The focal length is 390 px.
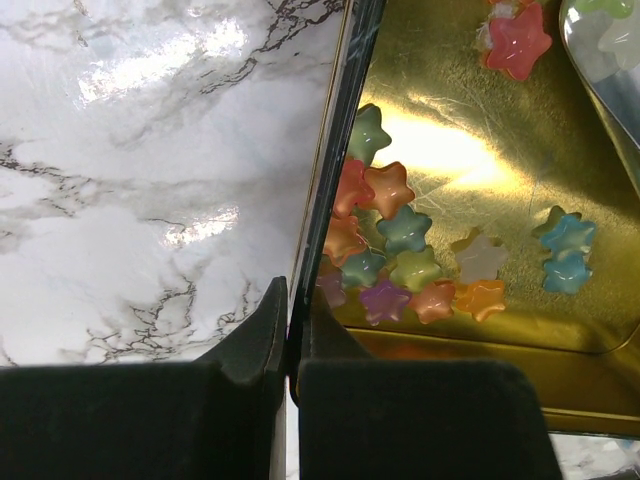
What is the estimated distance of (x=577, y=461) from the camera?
24.6 cm

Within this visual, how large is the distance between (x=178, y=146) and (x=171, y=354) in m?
0.10

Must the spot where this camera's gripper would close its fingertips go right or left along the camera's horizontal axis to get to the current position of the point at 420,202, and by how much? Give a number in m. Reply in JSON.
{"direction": "right", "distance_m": 0.044}

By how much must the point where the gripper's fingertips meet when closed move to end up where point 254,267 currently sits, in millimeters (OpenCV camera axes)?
(-22, -9, 15)

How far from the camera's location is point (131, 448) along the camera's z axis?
0.096ft

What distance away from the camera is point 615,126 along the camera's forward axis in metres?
0.14

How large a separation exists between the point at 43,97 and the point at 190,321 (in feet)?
0.33

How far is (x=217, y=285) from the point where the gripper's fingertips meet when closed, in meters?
0.04

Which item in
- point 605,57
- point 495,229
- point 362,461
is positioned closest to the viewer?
point 362,461

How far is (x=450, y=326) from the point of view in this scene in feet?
0.57

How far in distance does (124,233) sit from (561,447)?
273 millimetres

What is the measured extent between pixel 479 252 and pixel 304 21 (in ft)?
0.36

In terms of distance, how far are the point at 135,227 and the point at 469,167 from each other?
0.425 feet

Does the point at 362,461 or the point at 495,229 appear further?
the point at 495,229

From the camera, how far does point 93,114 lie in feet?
0.43

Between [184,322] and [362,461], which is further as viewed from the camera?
[184,322]

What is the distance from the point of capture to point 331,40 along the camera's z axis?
0.13 m

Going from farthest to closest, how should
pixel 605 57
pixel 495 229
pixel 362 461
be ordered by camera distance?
1. pixel 495 229
2. pixel 605 57
3. pixel 362 461

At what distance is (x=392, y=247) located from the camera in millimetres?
155

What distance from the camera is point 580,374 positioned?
0.17 meters

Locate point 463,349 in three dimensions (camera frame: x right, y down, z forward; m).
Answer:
(0.063, 0.047, 0.174)

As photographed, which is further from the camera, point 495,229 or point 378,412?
point 495,229

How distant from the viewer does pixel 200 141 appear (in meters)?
0.14

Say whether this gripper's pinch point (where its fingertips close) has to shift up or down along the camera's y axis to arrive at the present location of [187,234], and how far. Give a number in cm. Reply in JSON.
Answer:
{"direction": "up", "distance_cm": 2.3}

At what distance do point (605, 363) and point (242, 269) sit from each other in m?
0.17

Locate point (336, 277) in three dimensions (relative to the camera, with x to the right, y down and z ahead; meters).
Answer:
(0.006, 0.013, 0.158)

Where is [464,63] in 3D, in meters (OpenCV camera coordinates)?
(0.047, -0.060, 0.129)
